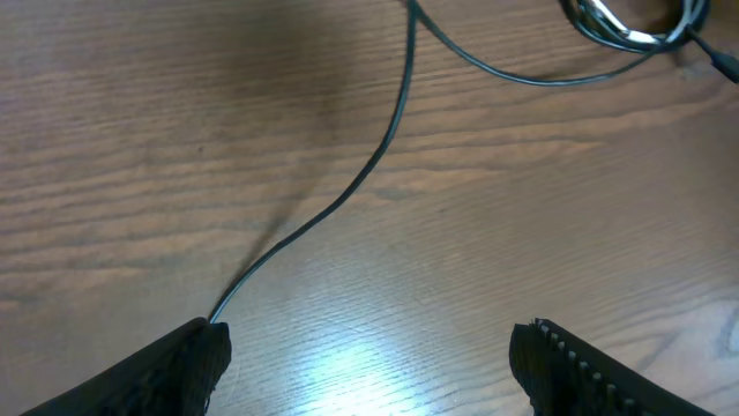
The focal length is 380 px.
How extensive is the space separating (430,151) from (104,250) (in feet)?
0.78

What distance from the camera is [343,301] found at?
0.907ft

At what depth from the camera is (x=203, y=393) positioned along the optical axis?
93 mm

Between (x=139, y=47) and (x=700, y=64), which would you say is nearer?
(x=139, y=47)

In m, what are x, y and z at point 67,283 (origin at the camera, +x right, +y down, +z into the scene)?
(-0.197, 0.049, 0.239)

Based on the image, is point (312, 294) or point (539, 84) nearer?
point (312, 294)

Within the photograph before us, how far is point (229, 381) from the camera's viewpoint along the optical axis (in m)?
0.26

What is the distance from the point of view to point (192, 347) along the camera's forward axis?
0.281 feet

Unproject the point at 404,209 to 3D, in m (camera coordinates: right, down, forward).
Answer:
(0.024, 0.001, 0.289)

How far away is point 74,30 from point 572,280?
0.41m

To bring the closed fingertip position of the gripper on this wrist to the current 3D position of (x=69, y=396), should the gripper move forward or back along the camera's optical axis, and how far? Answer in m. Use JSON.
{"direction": "back", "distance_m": 0.037}

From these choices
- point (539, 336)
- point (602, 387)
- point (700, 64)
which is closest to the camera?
point (602, 387)

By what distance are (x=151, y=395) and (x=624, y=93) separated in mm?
406

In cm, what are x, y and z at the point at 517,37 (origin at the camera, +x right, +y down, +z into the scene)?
(12.4, -14.5, 31.8)

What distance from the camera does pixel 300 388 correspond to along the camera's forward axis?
267 mm

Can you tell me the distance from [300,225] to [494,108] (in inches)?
7.25

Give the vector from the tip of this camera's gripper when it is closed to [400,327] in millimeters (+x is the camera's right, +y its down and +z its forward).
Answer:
(22, 57, 189)

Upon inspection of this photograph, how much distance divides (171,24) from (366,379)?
0.950 ft

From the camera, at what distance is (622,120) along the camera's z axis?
0.34m

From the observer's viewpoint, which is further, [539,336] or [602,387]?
[539,336]

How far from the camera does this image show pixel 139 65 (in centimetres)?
25.4

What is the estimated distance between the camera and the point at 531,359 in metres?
0.10

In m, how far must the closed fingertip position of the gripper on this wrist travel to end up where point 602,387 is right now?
0.05

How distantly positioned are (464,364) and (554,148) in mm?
195

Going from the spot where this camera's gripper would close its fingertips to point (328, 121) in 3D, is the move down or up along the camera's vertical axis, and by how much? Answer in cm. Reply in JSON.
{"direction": "up", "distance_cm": 9.8}

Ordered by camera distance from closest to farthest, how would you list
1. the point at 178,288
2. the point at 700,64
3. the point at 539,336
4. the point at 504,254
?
the point at 539,336 → the point at 178,288 → the point at 504,254 → the point at 700,64

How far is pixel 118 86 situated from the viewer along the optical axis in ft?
0.82
